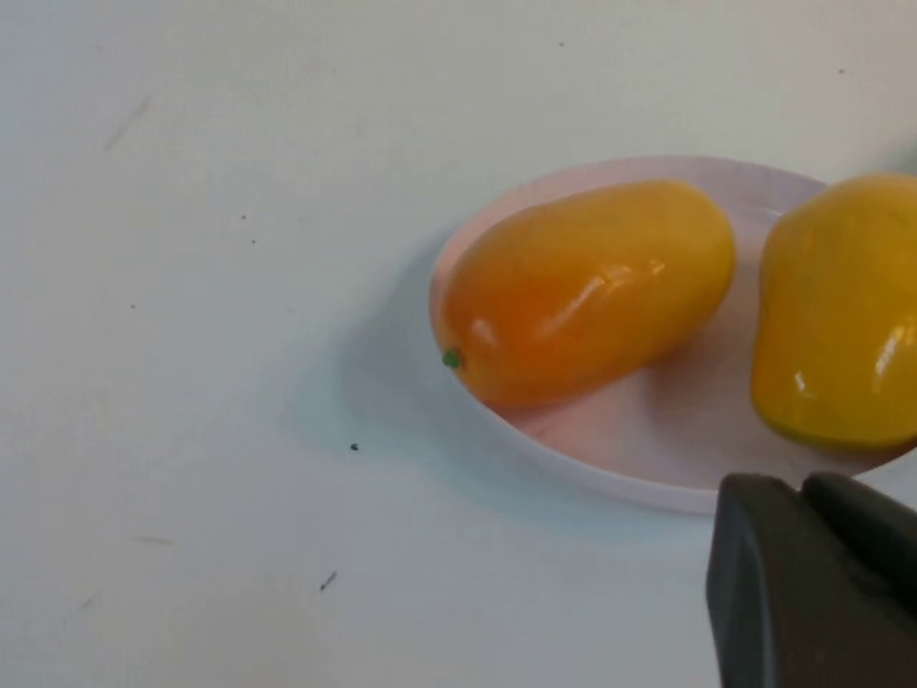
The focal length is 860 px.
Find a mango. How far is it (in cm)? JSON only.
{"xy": [591, 283], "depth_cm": 26.3}
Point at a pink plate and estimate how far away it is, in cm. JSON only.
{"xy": [654, 440], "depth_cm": 28.3}
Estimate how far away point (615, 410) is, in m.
0.294
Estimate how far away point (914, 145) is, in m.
0.400
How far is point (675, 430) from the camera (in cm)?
28.5
